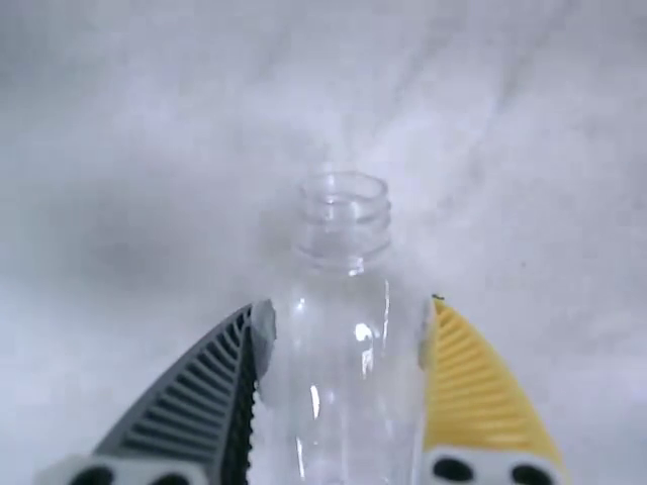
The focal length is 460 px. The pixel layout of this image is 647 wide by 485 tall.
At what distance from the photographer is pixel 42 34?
0.104 m

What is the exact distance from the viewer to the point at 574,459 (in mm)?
164

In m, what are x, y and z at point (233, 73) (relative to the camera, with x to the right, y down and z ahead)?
(-0.021, -0.040, 0.107)

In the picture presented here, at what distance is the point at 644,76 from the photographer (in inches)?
4.13

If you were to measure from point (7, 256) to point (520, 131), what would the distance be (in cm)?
14.2

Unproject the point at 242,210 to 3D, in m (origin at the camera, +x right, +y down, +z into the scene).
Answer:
(-0.022, -0.009, 0.123)

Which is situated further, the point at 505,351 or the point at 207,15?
the point at 505,351

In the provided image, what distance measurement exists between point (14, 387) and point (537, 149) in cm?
17.6

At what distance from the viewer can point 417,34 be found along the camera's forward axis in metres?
0.103

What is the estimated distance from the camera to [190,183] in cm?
11.9

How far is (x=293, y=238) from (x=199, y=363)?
0.137ft

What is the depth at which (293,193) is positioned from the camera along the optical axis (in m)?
0.120

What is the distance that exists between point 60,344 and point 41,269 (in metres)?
0.027

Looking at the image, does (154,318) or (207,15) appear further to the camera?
(154,318)

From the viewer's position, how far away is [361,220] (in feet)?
0.395

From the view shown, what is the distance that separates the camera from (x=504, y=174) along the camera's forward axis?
117mm

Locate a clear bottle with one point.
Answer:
(344, 364)
